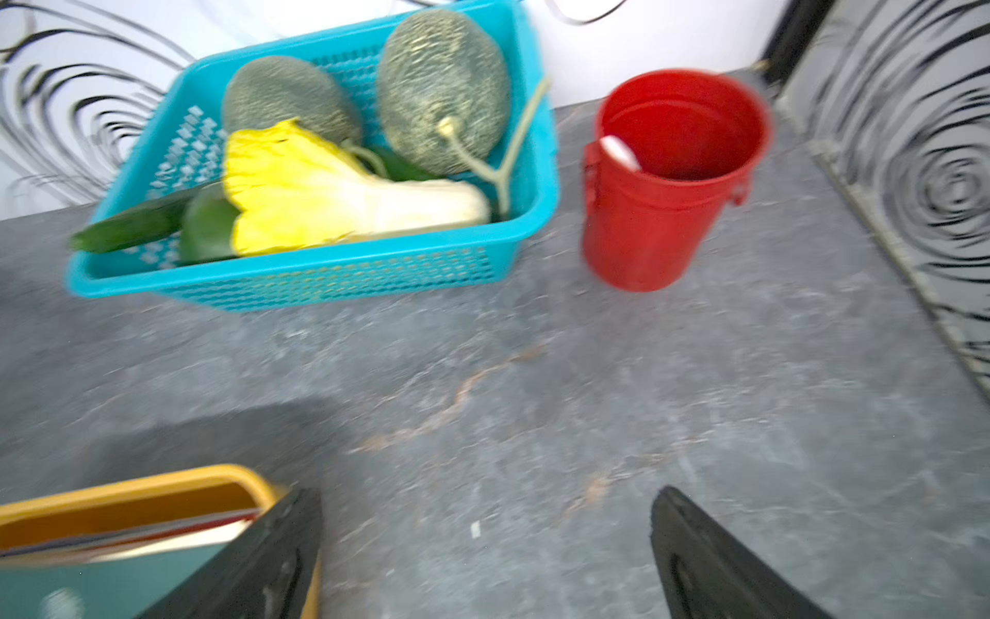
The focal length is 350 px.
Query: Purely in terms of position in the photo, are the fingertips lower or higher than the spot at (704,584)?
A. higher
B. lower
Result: A
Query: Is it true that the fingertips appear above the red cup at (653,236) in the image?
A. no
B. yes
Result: A
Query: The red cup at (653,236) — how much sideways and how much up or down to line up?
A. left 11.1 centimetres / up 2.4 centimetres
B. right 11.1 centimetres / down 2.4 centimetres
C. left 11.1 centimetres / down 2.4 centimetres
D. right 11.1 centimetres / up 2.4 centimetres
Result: D
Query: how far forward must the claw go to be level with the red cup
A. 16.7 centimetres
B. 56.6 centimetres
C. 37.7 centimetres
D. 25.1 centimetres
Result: A
